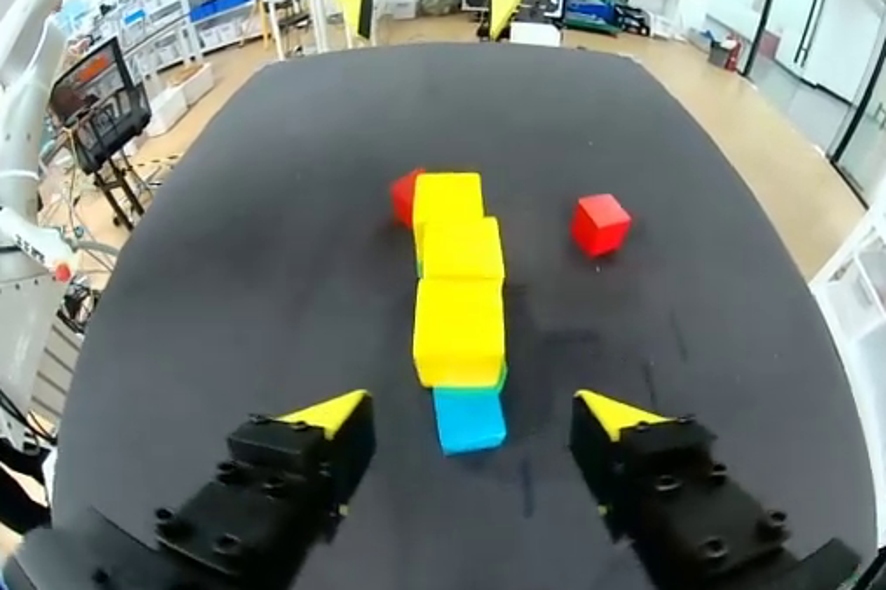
If the red cube located at <600, 224> tows the yellow cube located at <461, 316> behind it, which way is the pair heading in the image, right or left?
A) right B) left
Answer: A)
If the image is turned a quarter turn clockwise, does the yellow cube located at <461, 316> end up lower or higher than the red cube located at <600, 224>?
A) higher B) lower
Answer: A)
